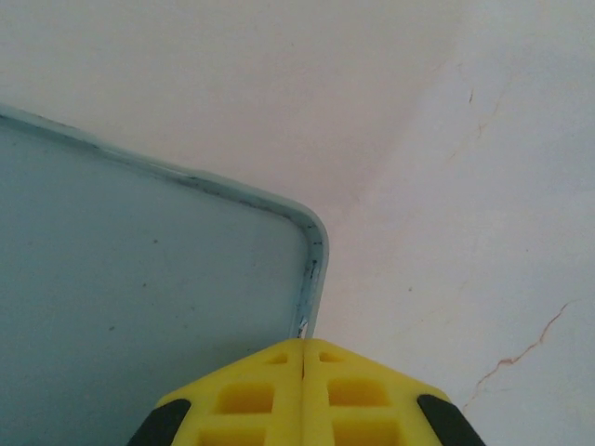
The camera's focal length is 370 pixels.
How far back from the lens is the pale blue phone case at pixel [139, 297]?
1. 14cm
2. 9cm
2.
What is the depth value of point [361, 385]?
1. 7cm
2. 4cm
3. 5cm
4. 10cm
1.
how far between point [439, 270] and the pale blue phone case at pixel [139, 297]
1. 10cm
2. 1cm
3. 2cm
4. 5cm
1.
